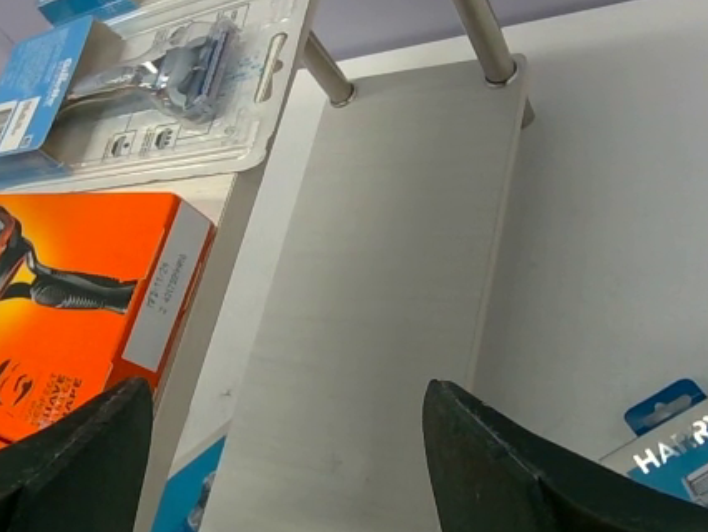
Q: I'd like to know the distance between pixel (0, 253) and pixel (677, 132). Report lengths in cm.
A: 51.5 cm.
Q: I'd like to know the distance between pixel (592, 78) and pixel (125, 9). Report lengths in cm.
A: 43.3 cm.
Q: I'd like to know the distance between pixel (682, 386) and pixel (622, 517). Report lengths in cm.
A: 43.9 cm.
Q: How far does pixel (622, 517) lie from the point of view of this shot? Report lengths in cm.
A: 6.9 cm.
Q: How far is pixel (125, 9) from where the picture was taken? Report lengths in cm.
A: 34.8 cm.
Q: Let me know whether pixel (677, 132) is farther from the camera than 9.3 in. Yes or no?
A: Yes.
